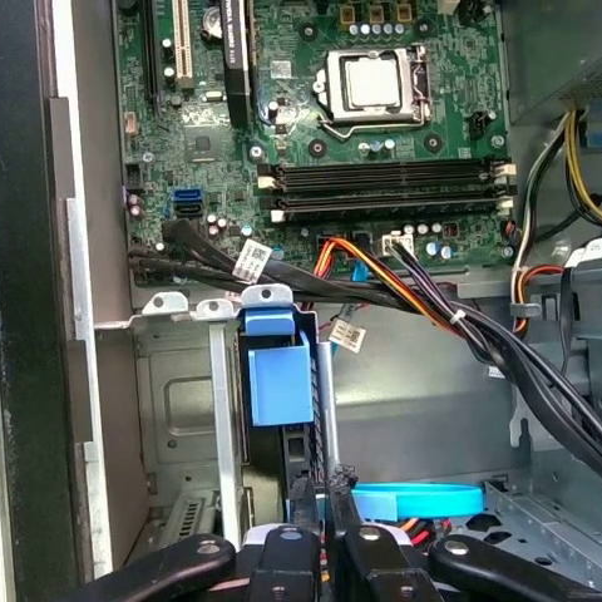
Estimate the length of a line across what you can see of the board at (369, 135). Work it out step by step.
Real size ~ 24.4 cm
Edge pixels: (123, 135), (506, 135)
Size in the image = 506 - 123 = 383 px
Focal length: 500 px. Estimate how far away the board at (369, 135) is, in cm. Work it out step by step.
Depth = focal length * real size / size in the image = 500 * 24.4 / 383 = 31.9 cm
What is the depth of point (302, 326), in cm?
18.0
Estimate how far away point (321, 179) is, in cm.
30.3
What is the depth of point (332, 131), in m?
0.311
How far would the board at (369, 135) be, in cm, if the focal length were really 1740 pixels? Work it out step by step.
Depth = focal length * real size / size in the image = 1740 * 24.4 / 383 = 110.9 cm
